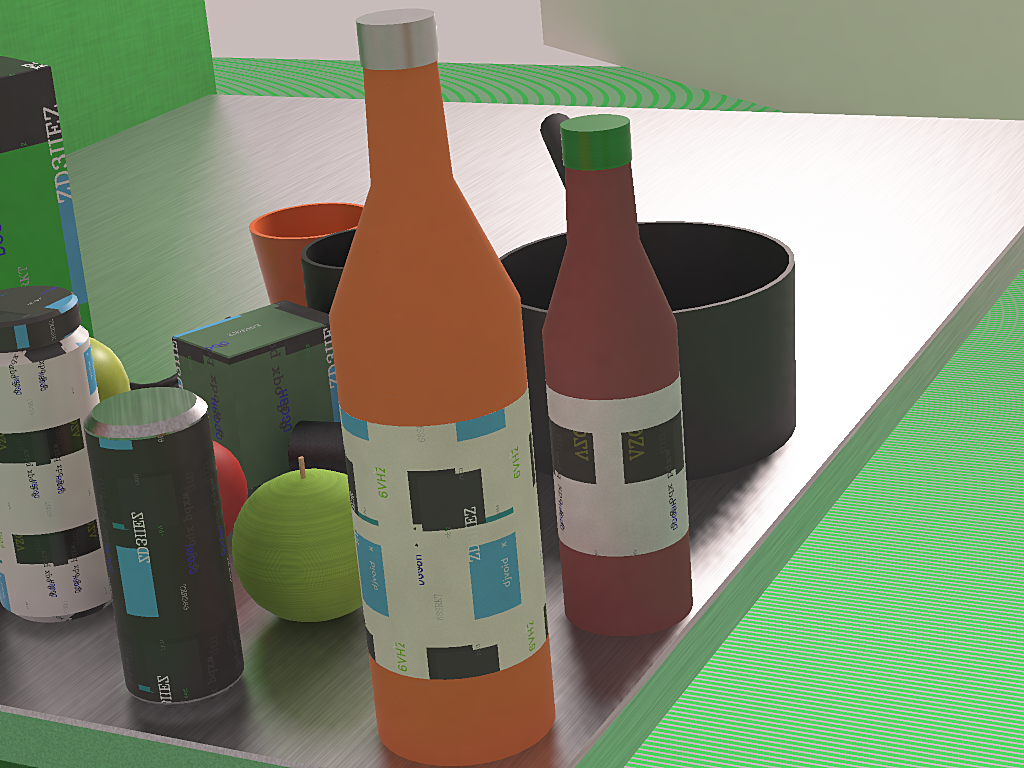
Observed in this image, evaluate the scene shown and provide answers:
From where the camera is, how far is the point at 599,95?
18.317 feet

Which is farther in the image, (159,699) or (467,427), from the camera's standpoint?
(159,699)

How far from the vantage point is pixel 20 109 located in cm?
126.6

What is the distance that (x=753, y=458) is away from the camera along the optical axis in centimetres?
114.2

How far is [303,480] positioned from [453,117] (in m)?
0.999

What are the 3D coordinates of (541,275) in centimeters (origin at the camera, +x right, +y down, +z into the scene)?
(1.7, -6.3, 123.6)

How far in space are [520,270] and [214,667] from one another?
36.8 centimetres

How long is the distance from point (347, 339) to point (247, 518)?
190 millimetres

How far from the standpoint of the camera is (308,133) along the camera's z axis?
193.5 cm

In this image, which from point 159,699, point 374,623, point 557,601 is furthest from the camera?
point 557,601

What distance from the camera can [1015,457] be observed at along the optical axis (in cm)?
315.9

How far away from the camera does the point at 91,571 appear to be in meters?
1.023

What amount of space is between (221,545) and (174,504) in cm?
3.6

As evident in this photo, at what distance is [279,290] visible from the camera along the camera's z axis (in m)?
1.336

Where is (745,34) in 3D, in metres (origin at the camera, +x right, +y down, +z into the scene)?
(0.582, -0.871, 5.326)

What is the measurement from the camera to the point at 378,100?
31.63 inches

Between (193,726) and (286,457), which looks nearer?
(193,726)
